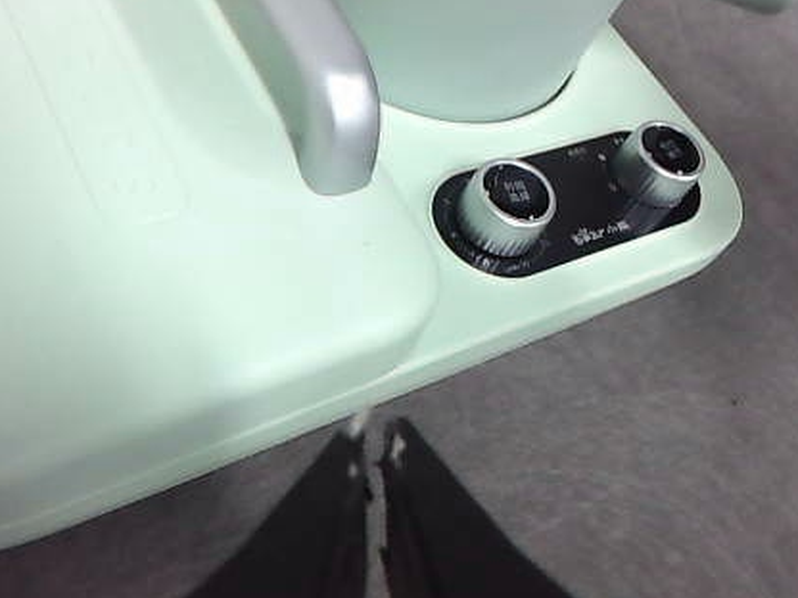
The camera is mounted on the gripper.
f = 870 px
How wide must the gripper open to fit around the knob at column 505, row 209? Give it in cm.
3.2 centimetres.

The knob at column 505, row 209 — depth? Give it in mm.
321 millimetres.

